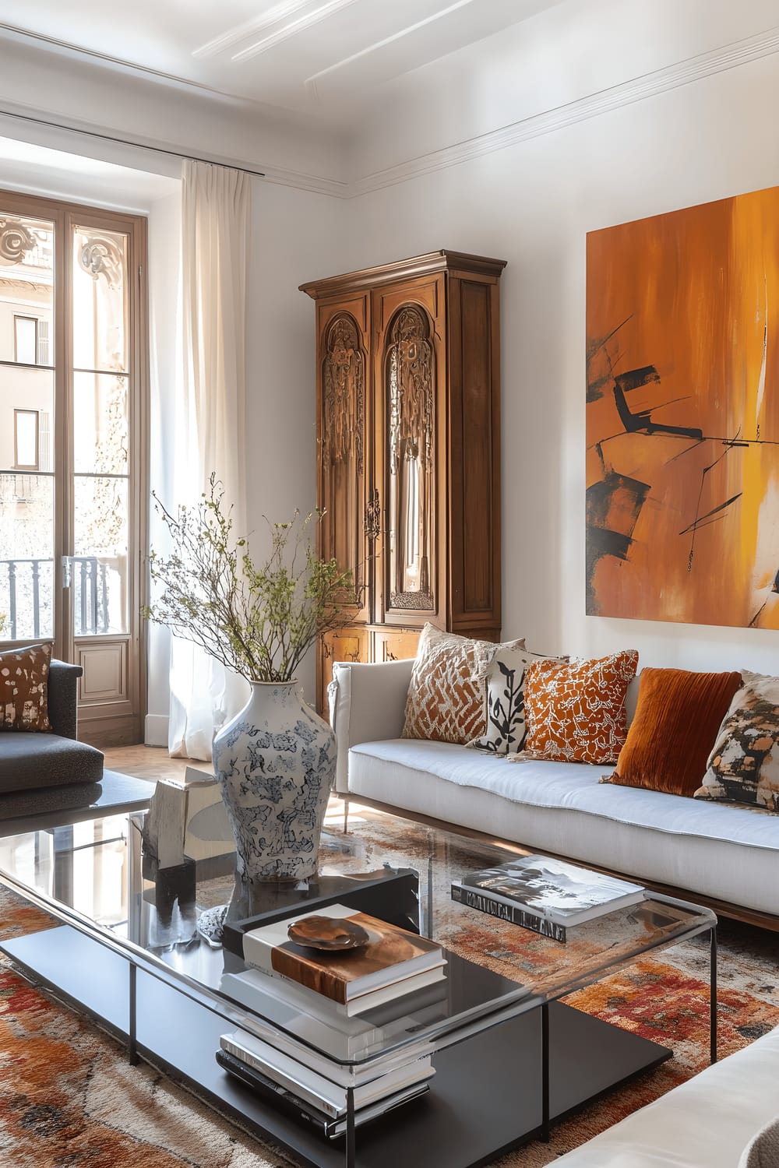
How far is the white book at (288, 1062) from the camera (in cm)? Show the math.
Endpoints: (221, 1037), (428, 1062)
Real size: about 33.3 cm
Size in pixels = sqrt((428 - 221)^2 + (1062 - 1037)^2) = 209 px
Focal length: about 1020 px
Depth = focal length * real size / size in pixels = 1020 * 33.3 / 209 = 162.5 cm
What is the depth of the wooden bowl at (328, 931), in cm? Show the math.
Endpoints: (287, 929), (368, 939)
Real size: about 14.6 cm
Size in pixels = sqrt((368 - 287)^2 + (939 - 929)^2) = 82 px
Depth = focal length * real size / size in pixels = 1020 * 14.6 / 82 = 181.6 cm
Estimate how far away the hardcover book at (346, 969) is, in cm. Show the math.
Endpoints: (243, 937), (445, 963)
Real size: about 35.1 cm
Size in pixels = sqrt((445 - 243)^2 + (963 - 937)^2) = 204 px
Depth = focal length * real size / size in pixels = 1020 * 35.1 / 204 = 175.5 cm
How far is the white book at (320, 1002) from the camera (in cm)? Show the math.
Endpoints: (231, 980), (444, 974)
Real size: about 35.8 cm
Size in pixels = sqrt((444 - 231)^2 + (980 - 974)^2) = 213 px
Depth = focal length * real size / size in pixels = 1020 * 35.8 / 213 = 171.4 cm
